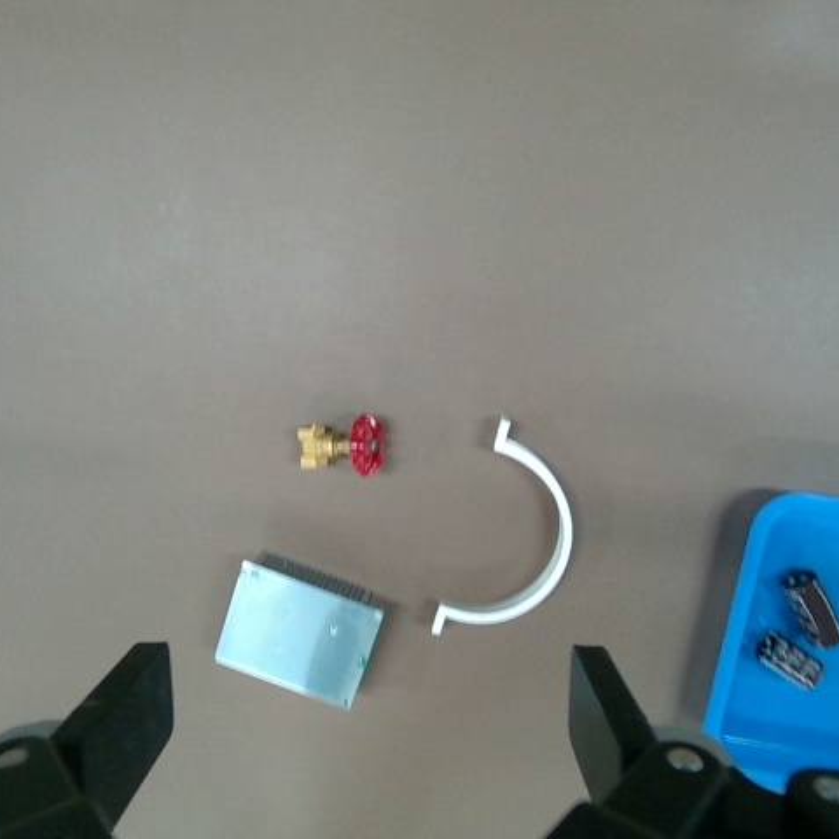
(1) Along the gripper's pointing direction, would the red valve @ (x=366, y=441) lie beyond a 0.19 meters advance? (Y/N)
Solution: Y
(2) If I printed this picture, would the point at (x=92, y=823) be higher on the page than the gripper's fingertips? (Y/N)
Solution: N
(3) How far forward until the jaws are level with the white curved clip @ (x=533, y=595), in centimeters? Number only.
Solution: 41.1
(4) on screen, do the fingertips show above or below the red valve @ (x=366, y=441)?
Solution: below
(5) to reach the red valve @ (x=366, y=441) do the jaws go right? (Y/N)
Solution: N
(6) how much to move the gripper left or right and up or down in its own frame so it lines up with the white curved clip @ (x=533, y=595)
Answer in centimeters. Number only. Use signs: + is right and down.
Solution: (11.4, 11.9)
